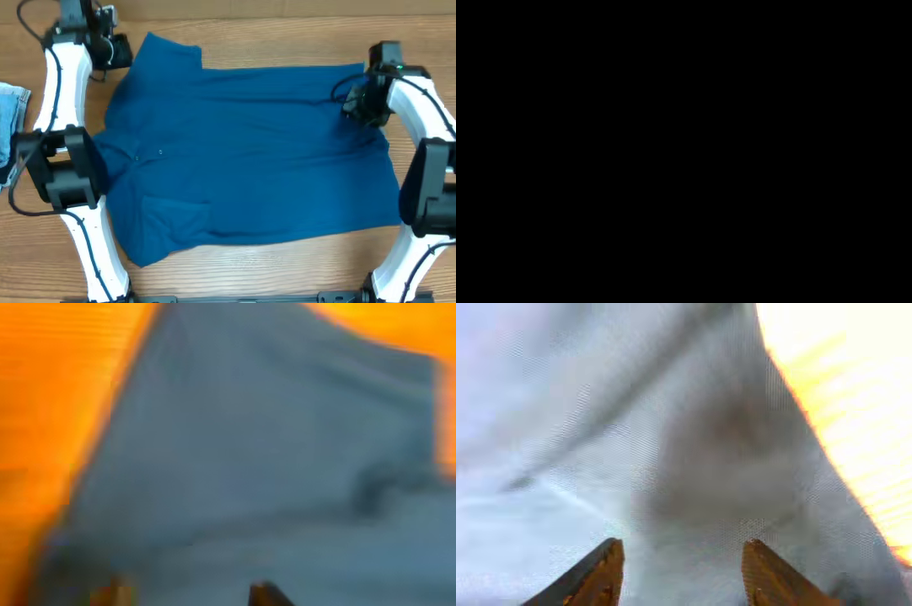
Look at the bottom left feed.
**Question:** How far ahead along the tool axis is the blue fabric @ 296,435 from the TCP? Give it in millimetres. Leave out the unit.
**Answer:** 136

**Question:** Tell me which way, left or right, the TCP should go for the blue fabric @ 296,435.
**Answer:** right

